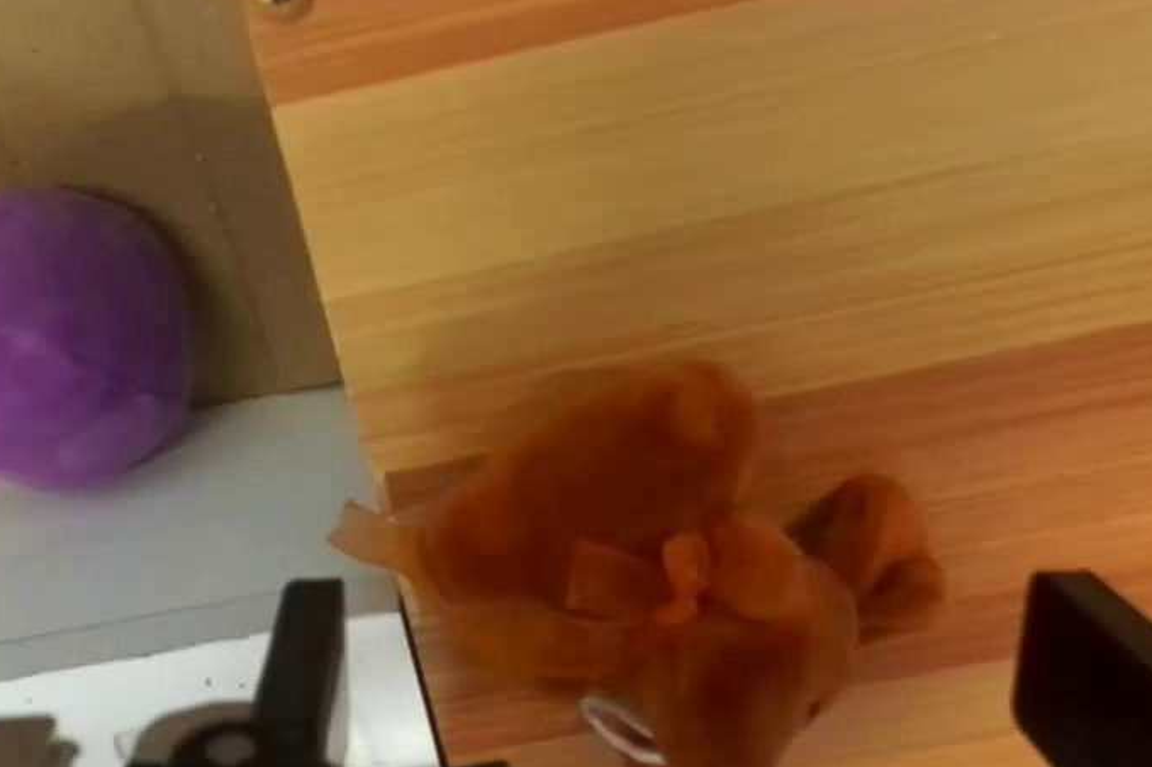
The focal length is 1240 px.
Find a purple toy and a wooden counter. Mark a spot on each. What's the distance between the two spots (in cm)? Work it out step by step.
Purple toy: pixel (39, 335), depth ≈ 24.7 cm
Wooden counter: pixel (772, 197), depth ≈ 18.4 cm
Offset in the image plane ≈ 13.1 cm
Depth offset = 24.7 - 18.4 = 6.3 cm
Total distance = √(offset in the image plane² + depth offset²) = √(13.1² + 6.3²) = 14.5 cm
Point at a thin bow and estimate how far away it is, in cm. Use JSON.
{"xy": [684, 576], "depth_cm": 17.7}
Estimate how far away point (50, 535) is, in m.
0.274
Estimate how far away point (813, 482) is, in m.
0.208
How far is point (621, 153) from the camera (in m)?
0.181
